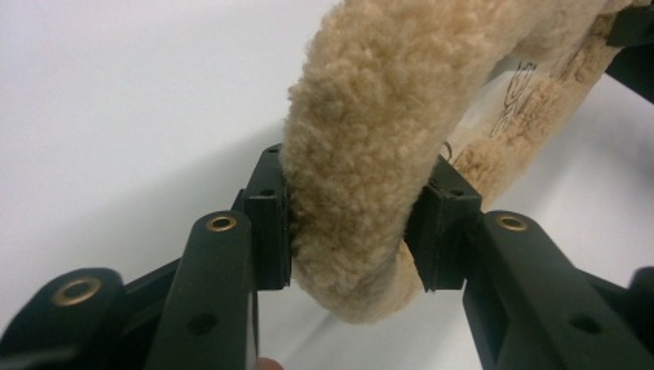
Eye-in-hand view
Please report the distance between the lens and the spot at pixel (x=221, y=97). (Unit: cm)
~20.9cm.
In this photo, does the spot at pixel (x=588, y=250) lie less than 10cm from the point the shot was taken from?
No.
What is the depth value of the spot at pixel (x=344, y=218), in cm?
~8.5cm.
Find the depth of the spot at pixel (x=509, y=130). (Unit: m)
~0.186m.
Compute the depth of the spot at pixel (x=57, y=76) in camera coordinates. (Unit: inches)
~7.2in.
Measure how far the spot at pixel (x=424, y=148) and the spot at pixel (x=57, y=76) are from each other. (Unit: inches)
~8.1in.
